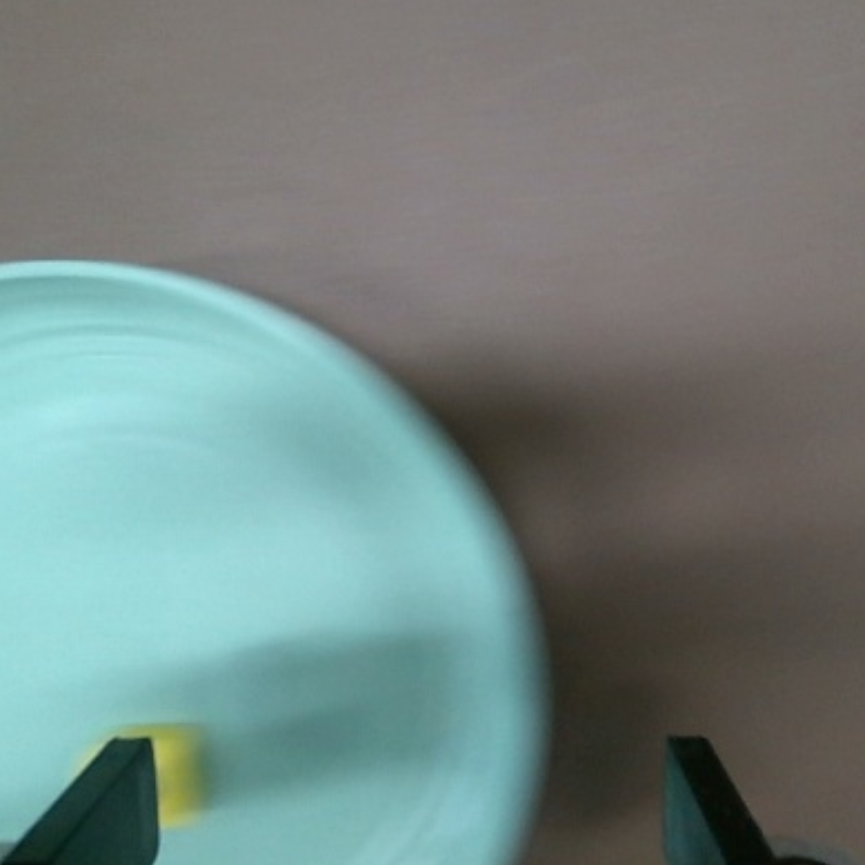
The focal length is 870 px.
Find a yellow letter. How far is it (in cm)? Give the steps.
Position in the image: (176, 768)
Endpoints: (156, 725), (198, 816)
Apparent size = √((198 − 156)² + (816 − 725)²) = 100 px
Real size ≈ 2.5 cm
Distance = focal length × real size / apparent size = 870 × 2.5 / 100 = 21.8 cm
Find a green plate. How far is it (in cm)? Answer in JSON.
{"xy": [83, 512], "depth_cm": 20.2}
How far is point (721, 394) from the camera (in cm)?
20.2
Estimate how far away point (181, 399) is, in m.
0.196
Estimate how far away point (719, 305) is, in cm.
20.0
